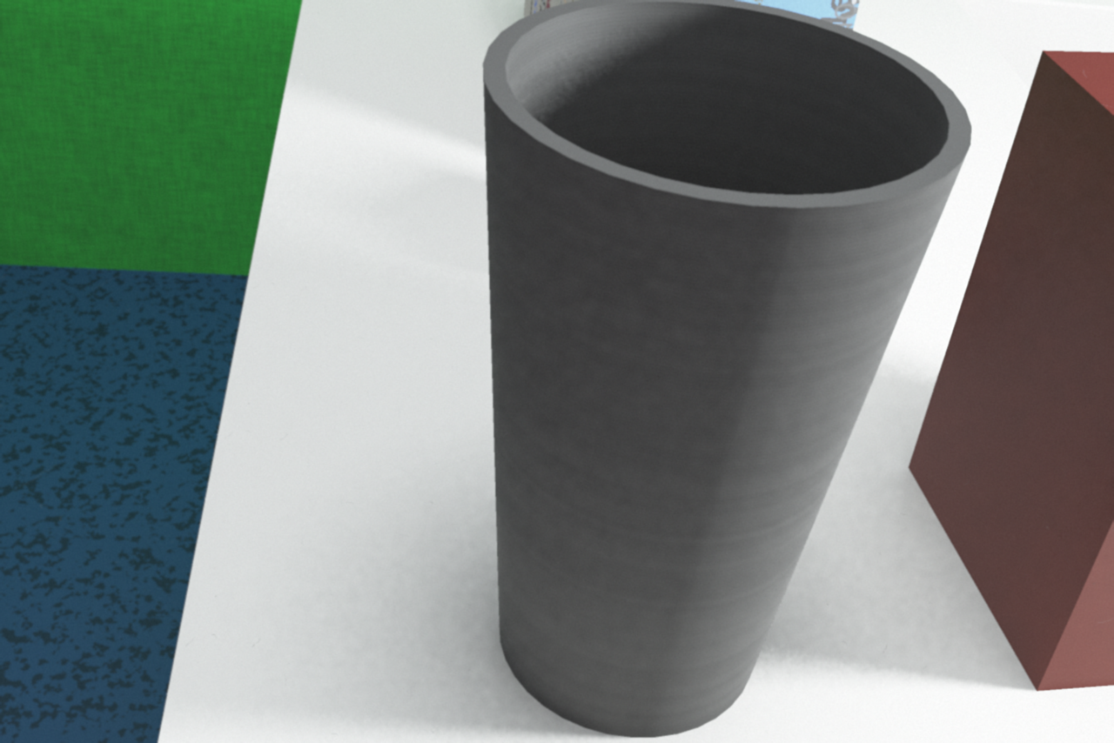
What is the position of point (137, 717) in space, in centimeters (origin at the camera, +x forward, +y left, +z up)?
(71.9, 22.0, -18.1)

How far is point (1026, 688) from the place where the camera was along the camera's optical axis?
0.244 metres

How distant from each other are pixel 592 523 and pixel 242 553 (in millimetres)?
85

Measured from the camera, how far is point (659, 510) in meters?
0.191

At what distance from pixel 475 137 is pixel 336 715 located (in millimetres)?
213

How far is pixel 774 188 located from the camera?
0.717 feet

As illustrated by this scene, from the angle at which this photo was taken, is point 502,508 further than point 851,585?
No

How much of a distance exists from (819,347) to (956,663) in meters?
0.099

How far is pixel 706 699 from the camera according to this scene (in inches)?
8.85

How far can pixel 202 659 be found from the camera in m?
0.232

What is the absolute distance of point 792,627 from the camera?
25.1 cm

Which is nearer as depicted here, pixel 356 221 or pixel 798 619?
pixel 798 619

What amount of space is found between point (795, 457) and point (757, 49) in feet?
0.211

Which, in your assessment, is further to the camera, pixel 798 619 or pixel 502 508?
pixel 798 619

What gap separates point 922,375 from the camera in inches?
12.64

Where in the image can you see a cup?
(686, 326)

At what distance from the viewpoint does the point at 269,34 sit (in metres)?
0.954

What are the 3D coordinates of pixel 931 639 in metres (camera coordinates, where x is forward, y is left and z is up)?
(0.252, -0.069, -0.049)
